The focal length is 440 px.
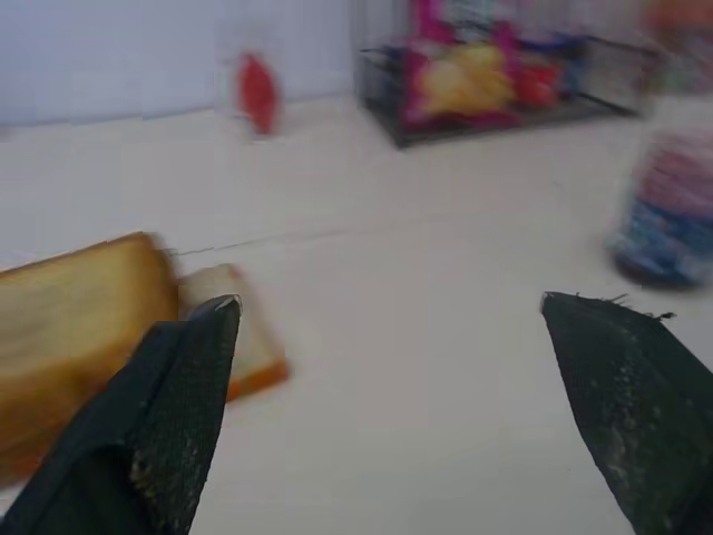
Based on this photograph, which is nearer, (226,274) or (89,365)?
(89,365)

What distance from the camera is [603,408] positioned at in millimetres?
77

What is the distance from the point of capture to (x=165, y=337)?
0.075m

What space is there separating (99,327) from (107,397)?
16.4 cm

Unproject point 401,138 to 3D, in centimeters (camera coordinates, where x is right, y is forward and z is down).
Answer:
(4.9, 48.4, -14.5)

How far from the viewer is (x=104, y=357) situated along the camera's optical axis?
0.187m

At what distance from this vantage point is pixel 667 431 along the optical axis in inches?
2.49

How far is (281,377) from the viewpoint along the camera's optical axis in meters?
0.217

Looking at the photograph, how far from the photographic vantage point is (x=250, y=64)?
0.469 meters

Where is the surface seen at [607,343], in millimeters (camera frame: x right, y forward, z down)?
(44, 77, 13)

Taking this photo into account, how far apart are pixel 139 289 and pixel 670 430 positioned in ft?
0.747

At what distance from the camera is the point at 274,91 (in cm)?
48.7

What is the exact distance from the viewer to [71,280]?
0.235 meters

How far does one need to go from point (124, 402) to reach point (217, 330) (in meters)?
0.027

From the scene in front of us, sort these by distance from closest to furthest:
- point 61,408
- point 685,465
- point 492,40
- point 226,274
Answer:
1. point 685,465
2. point 61,408
3. point 226,274
4. point 492,40

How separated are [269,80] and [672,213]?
40.1 cm

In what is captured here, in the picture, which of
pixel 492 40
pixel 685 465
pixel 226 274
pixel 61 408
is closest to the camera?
pixel 685 465

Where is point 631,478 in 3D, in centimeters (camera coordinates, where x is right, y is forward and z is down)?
(4.3, 6.9, 3.3)

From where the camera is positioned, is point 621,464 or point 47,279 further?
point 47,279

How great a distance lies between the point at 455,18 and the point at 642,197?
0.275 m

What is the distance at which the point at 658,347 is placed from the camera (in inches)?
2.76

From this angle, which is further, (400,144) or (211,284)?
(400,144)
